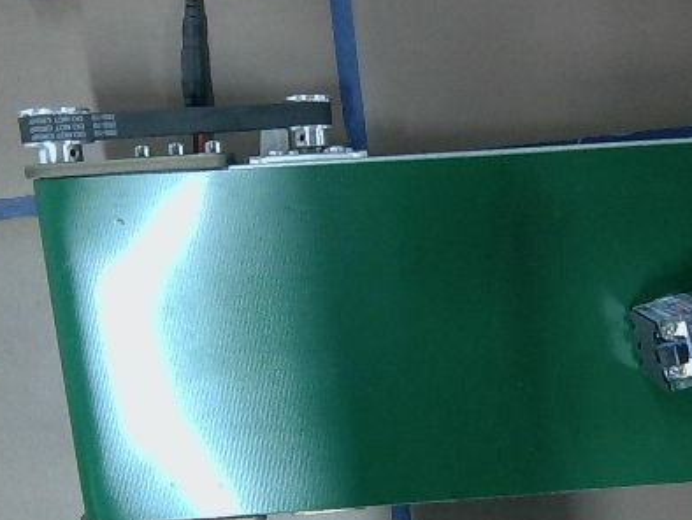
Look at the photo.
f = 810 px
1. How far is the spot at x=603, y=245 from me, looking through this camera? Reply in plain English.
Around 329 millimeters.
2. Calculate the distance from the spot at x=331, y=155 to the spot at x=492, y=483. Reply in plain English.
About 155 millimeters apart.
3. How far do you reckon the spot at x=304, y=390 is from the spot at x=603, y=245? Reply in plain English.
Best guess: 137 millimeters.
